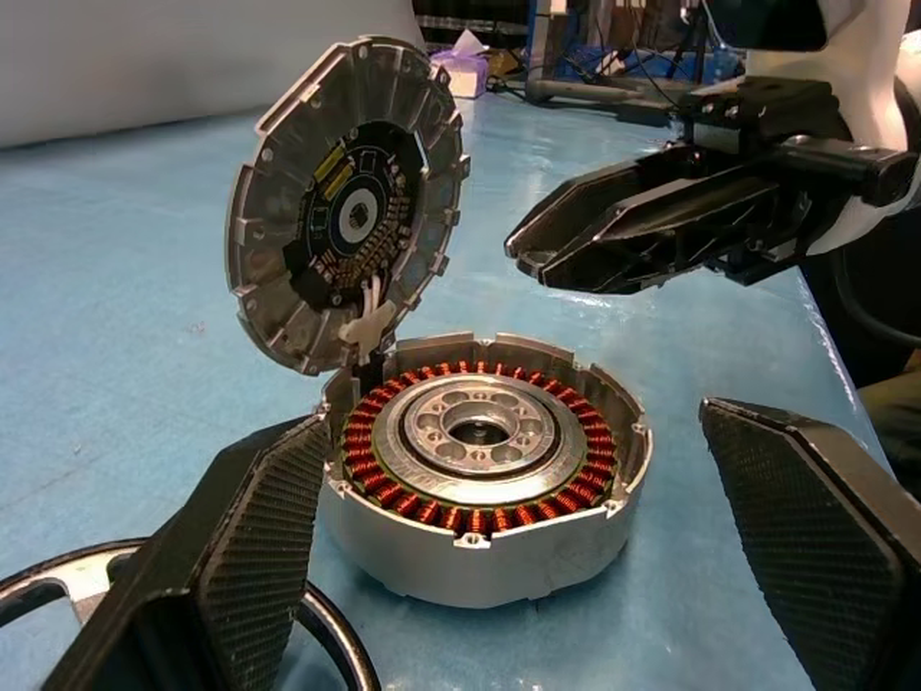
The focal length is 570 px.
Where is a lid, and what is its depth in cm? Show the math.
Position in the image: (343, 215)
Opposite edges: (301, 372), (390, 39)
Size in the image = sqrt((390 - 301)^2 + (372 - 39)^2) = 345 px
Real size: about 8.8 cm
Depth = focal length * real size / size in the image = 570 * 8.8 / 345 = 14.5 cm
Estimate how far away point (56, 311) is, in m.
0.249
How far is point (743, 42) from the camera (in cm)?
17.3
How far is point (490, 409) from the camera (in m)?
0.174
